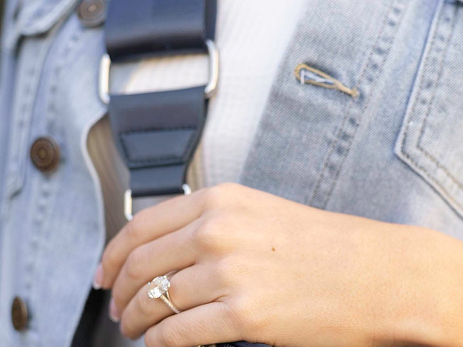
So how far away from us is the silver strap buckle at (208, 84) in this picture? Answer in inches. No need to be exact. Maybe 23 in.
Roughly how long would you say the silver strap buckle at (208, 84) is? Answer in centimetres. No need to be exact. Around 6 cm long.
